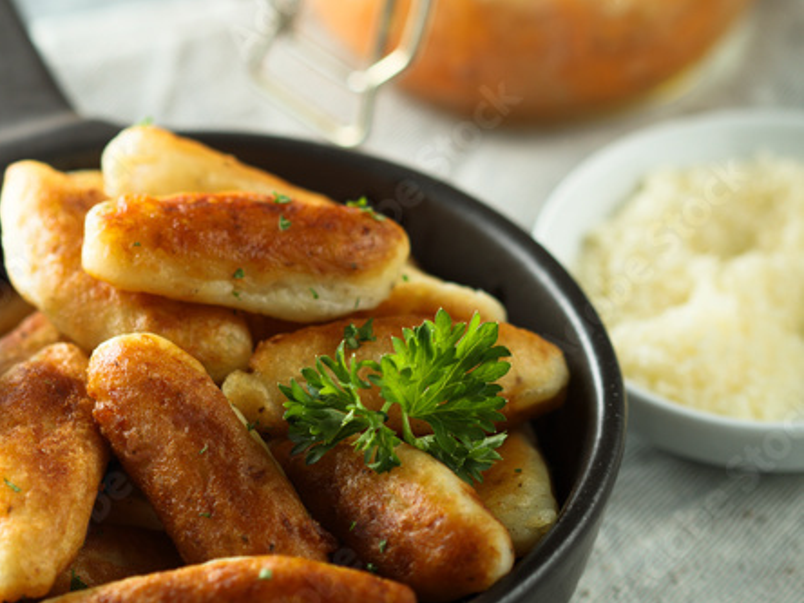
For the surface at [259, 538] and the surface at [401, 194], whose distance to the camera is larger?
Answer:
surface at [401, 194]
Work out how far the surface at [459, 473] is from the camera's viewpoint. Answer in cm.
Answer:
48.6
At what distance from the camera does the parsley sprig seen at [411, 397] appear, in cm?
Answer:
48.3
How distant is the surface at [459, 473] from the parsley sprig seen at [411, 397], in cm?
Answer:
1.6
